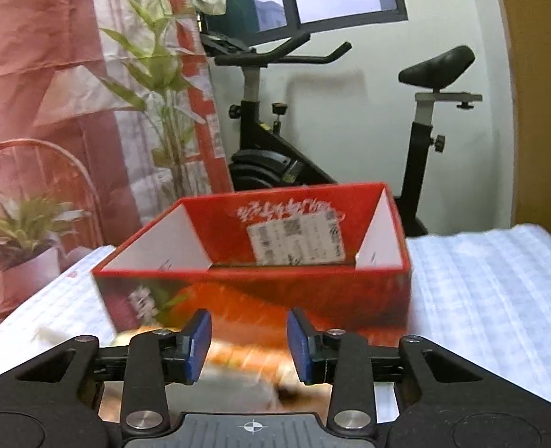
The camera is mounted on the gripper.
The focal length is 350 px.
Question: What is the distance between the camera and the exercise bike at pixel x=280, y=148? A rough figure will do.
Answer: 1.19 metres.

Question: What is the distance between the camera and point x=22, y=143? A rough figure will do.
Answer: 0.58 metres.

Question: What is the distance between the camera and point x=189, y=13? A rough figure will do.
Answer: 0.96 metres.

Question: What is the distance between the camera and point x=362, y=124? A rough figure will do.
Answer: 1.29 metres.

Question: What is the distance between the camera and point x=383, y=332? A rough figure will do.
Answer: 0.27 metres.

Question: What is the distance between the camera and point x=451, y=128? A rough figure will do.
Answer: 1.13 metres.

